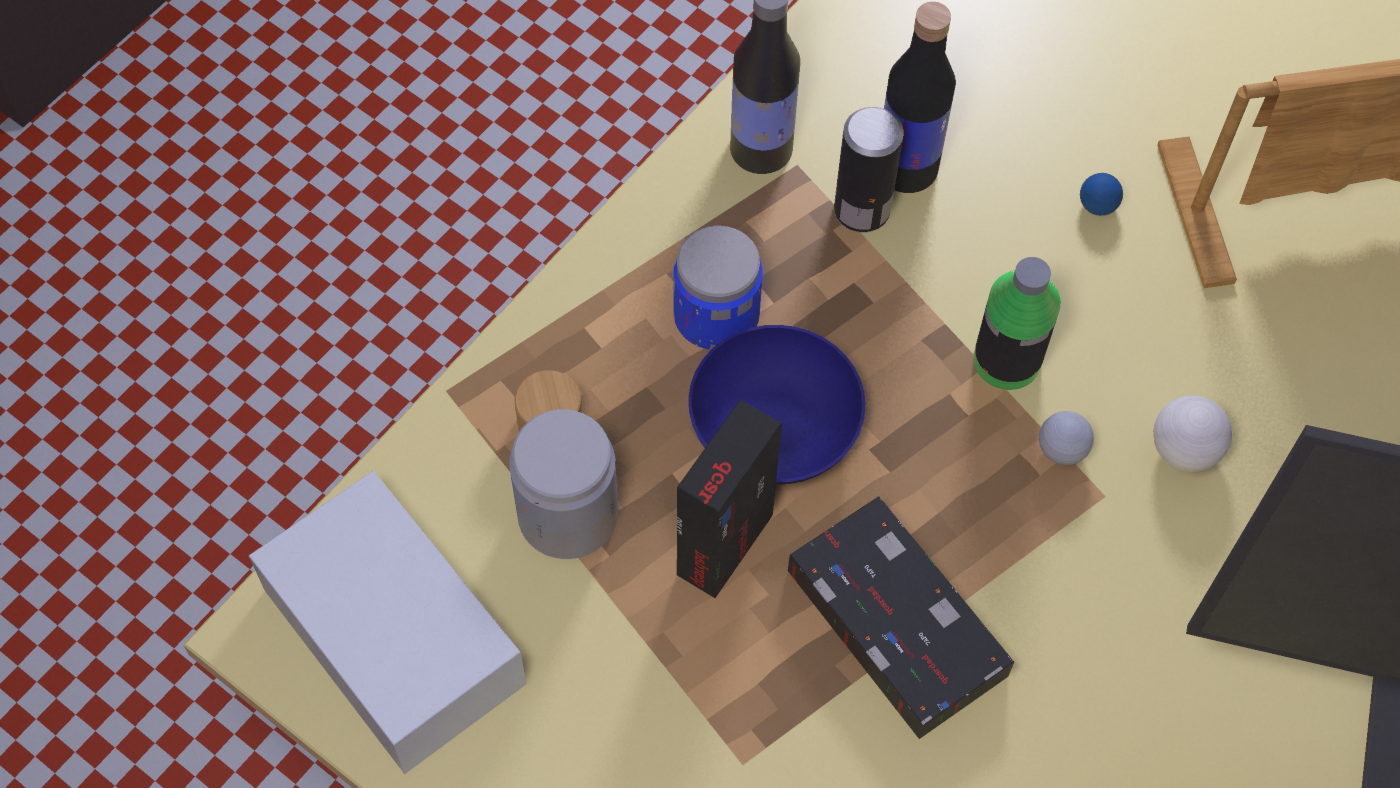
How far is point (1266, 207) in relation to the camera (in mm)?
1984

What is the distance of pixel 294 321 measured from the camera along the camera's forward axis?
8.827ft

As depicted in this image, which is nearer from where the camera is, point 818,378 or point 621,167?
point 818,378

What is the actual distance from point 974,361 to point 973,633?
0.28 metres

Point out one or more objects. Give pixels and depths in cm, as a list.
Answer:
- can [868,169]: 186.8 cm

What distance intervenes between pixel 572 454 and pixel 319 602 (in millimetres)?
237

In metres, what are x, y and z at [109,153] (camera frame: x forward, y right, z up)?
(2.805, -0.785, 0.320)

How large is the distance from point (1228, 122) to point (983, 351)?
11.44 inches

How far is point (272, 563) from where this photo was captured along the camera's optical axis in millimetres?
1723

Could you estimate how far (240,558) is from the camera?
254.0 centimetres

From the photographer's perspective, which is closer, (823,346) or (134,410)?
(823,346)

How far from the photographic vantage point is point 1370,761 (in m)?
1.73

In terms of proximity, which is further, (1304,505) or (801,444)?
(801,444)

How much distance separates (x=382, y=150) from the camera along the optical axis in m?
2.81

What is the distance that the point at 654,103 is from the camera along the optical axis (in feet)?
9.36

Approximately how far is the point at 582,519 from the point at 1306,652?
0.58 metres

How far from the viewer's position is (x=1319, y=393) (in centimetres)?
189.3

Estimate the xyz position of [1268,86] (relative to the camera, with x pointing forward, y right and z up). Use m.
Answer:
(1.802, 0.485, 0.262)
